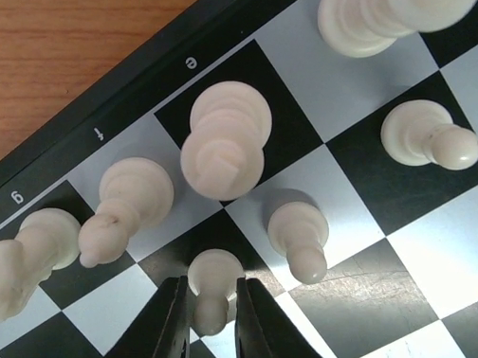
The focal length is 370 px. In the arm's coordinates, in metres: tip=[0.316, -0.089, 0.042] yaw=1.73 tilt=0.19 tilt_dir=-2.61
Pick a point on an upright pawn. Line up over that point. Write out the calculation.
Upright pawn: at (214, 270)
Spot straight below the gripper: (213, 301)
Gap right in the image ≈ 0.000 m
Gap up in the image ≈ 0.006 m
Image right, in the arm's axes = (cos(yaw), sin(yaw)) = (cos(1.73), sin(1.73)) = (-0.159, 0.987)
Image up, in the arm's axes = (-sin(yaw), cos(yaw)) = (-0.987, -0.159)
Move = gap right × image right + gap up × image up = 0.000 × (-0.159, 0.987) + 0.006 × (-0.987, -0.159) = (-0.006, -0.001) m
New position = tip + move = (0.316, -0.089) + (-0.006, -0.001) = (0.310, -0.090) m
Length of the move = √((-0.006)² + (-0.001)²) = 0.006 m
Lined up to begin with (within 0.02 m)? 0.006 < 0.02, so yes
